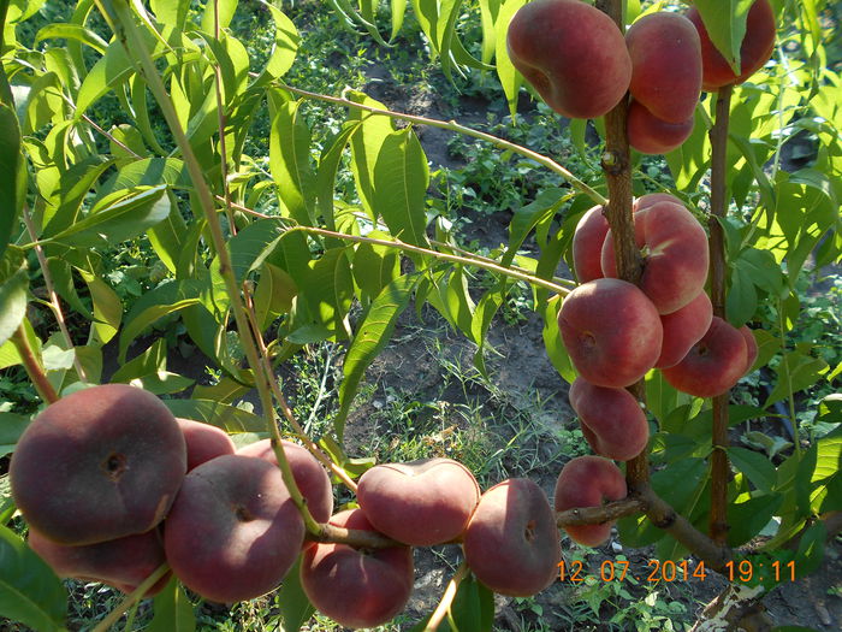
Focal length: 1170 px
Operator: Give me a length estimate for the peach cluster at (250, 519). In centimeters, please. Reply in plain English.
Robot: around 23.0 centimeters
Operator: So how far away from us is the peach cluster at (250, 519) in this picture? In centimeters, please. Reply in plain English.
Robot: Roughly 48.9 centimeters from the viewpoint.
Operator: How far should the jaws open to grab the thin twig at (463, 131)? In centimeters, please. Reply in plain English.
Robot: That'd be about 0.4 centimeters.
Operator: Is the red peach at (99, 465)'s width bigger than 10 centimeters? True or false?
Robot: False.
Operator: Please determine how far apart the tree branch at (719, 309) and the thin twig at (463, 131) are. In centimeters, please. Reply in plain English.
Robot: I'd say 17.1 centimeters.
